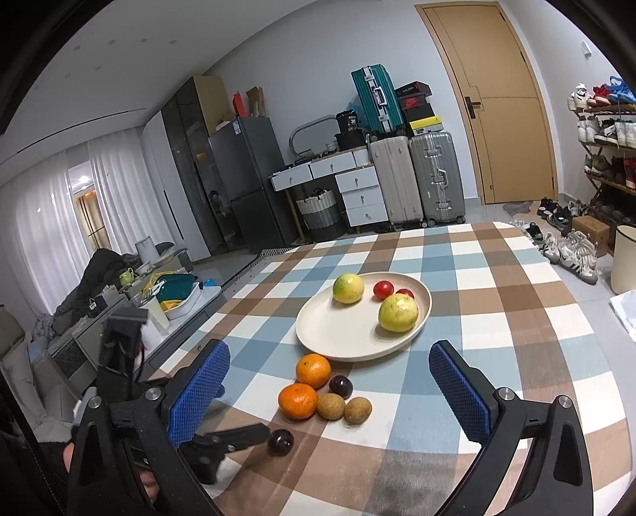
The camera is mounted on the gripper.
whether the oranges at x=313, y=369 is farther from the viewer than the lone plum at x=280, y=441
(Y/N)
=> Y
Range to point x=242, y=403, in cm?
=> It's about 27 centimetres away.
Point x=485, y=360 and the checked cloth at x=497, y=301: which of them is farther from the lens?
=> The checked cloth at x=497, y=301.
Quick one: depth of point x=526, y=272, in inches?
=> 12 inches from the camera.
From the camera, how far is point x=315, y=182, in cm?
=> Its depth is about 235 centimetres.
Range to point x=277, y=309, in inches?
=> Point x=277, y=309 sits about 18 inches away.
